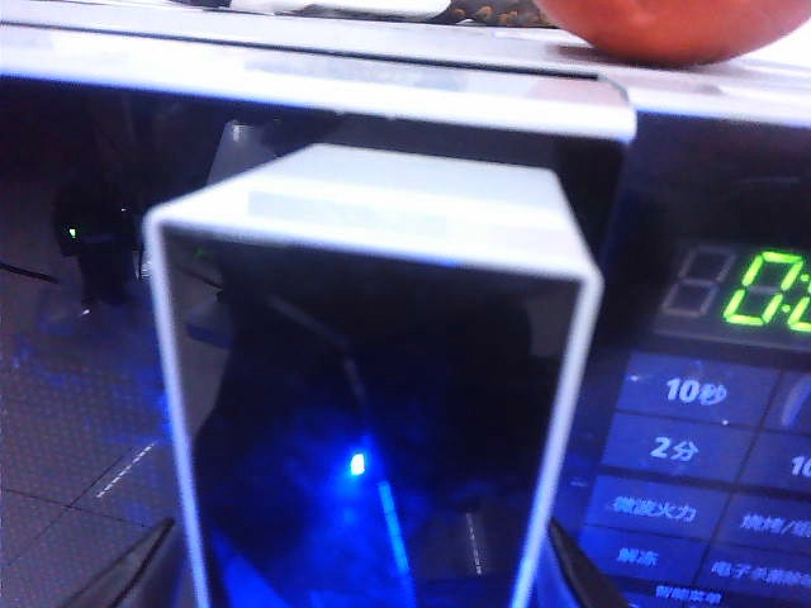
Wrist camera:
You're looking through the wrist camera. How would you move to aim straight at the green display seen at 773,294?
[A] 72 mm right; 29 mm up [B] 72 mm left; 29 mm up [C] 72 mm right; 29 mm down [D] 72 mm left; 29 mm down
[A]
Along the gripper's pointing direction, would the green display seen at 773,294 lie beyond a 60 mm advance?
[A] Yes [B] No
[B]
